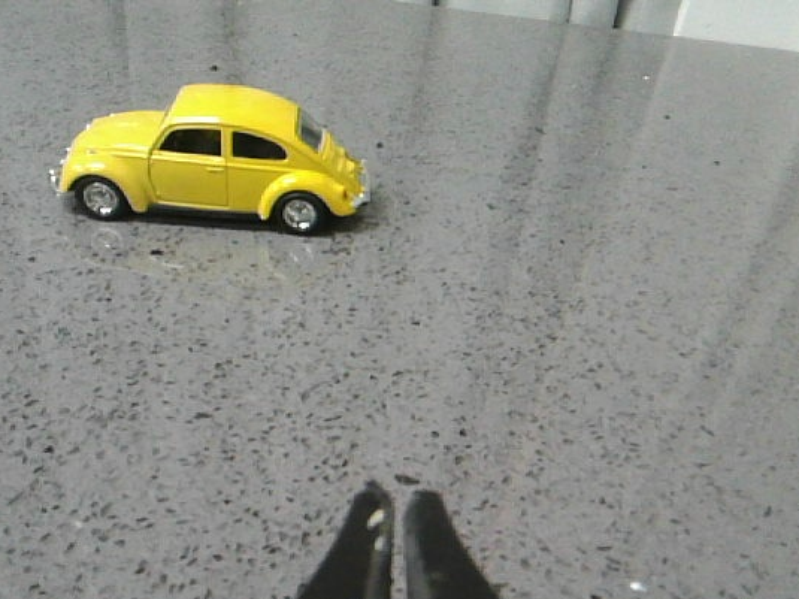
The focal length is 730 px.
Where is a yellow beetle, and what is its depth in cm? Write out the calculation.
Location: (233, 148)
Edge pixels: (72, 145), (364, 166)
Apparent size = sqrt((364 - 72)**2 + (166 - 145)**2) = 293 px
True size ~ 10.5 cm
Depth = focal length * true size / apparent size = 730 * 10.5 / 293 = 26.2 cm
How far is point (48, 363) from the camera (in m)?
0.201
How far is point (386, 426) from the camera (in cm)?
19.7
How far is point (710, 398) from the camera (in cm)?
22.2
